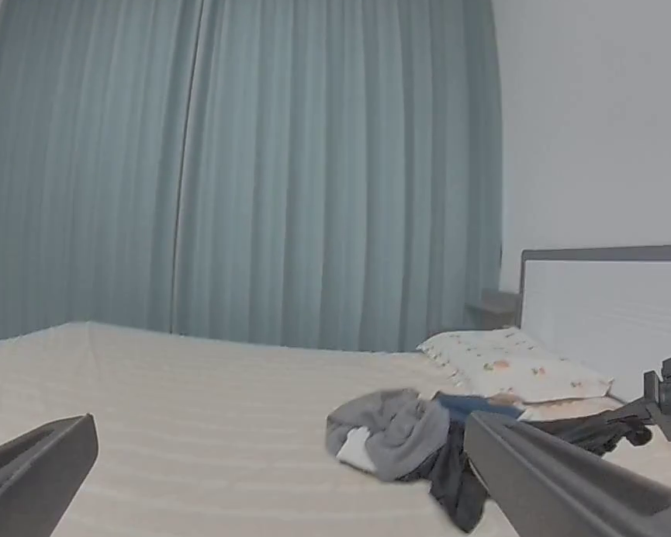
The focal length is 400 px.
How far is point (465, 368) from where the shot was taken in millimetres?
1286

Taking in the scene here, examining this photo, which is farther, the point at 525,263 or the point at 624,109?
the point at 525,263

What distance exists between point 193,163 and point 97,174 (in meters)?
0.596

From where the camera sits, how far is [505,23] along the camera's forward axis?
1.834 metres

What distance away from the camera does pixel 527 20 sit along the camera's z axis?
5.232ft

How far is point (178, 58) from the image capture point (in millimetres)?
1965

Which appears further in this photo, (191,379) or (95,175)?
(95,175)

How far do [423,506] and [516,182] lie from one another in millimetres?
1631

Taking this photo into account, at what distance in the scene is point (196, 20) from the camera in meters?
1.958

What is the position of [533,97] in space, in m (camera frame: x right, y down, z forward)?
(0.911, -0.743, 1.640)

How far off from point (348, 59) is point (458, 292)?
1357 millimetres

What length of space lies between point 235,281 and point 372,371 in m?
0.924

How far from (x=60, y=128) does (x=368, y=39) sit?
74.75 inches

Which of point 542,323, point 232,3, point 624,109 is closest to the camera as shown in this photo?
point 624,109

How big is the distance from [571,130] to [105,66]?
2435mm

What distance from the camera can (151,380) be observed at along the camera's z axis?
1092mm

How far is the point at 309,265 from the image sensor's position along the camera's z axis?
2.025 metres

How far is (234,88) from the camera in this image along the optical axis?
1.981m

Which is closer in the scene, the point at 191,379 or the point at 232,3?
the point at 191,379

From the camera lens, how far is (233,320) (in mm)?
2026

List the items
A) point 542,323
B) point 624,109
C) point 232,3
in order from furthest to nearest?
point 232,3 > point 542,323 > point 624,109

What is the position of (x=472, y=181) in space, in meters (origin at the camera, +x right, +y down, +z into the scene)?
(0.721, -0.443, 2.044)

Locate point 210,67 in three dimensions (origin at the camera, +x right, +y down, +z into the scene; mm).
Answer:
(-673, -1110, 1973)
